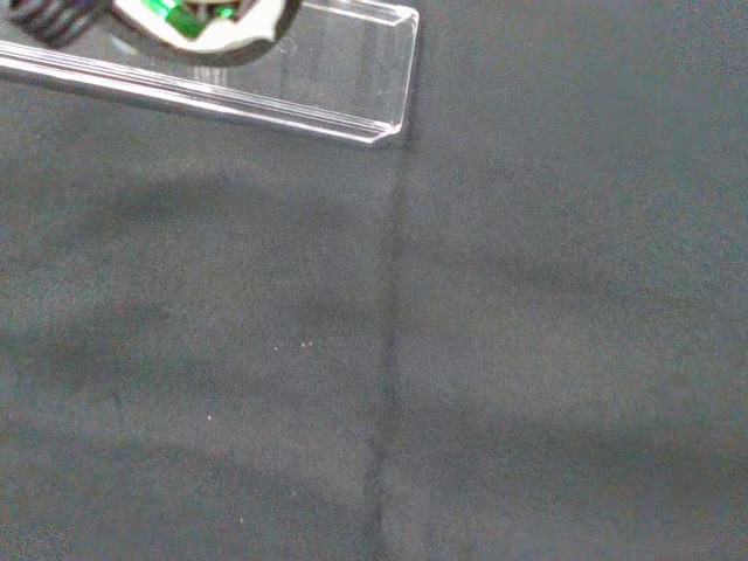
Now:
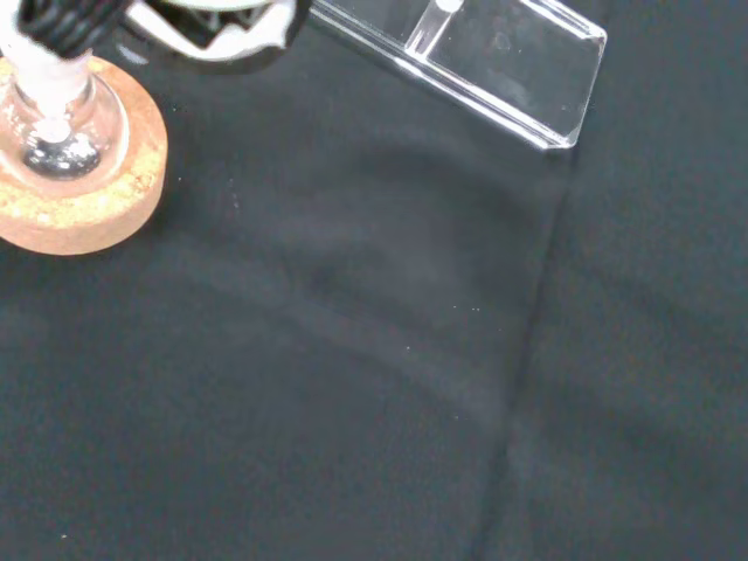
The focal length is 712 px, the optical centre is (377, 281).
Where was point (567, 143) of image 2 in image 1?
[392, 127]
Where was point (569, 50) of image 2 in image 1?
[375, 38]
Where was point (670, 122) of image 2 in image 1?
[519, 78]
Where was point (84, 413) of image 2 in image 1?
out of view
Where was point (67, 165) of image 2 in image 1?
out of view
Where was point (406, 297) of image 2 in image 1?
[199, 352]
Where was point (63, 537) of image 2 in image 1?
out of view
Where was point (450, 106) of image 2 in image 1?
[233, 124]
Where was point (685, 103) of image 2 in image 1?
[532, 56]
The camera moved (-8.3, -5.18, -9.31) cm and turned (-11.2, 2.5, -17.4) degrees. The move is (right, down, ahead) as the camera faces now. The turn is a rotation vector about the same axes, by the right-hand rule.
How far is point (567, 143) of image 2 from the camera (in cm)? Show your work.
In image 1: (392, 127)
Lens distortion: small
Corrected for the turn = (392, 127) rotated by (11.2, -2.5, 17.4) degrees = (431, -17)
Disparity in y = -17 − 143 = -160 px
Pixels from centre = -17 − 281 = -298 px
Depth = (focal length × move down − pixels from centre × move ahead) / disparity = (712 × (-5.18) − (-298) × (-9.31)) / (-160) = (-3688.16 − 2774.38) / (-160) = -6462.54 / (-160) = 40.4 cm
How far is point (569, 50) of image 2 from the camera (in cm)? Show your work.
In image 1: (375, 38)
Lens distortion: small
Corrected for the turn = (375, 38) rotated by (11.2, -2.5, 17.4) degrees = (444, -121)
Disparity in y = -121 − 50 = -171 px
Pixels from centre = -121 − 281 = -402 px
Depth = (focal length × move down − pixels from centre × move ahead) / disparity = (712 × (-5.18) − (-402) × (-9.31)) / (-171) = (-3688.16 − 3742.62) / (-171) = -7430.78 / (-171) = 43.5 cm
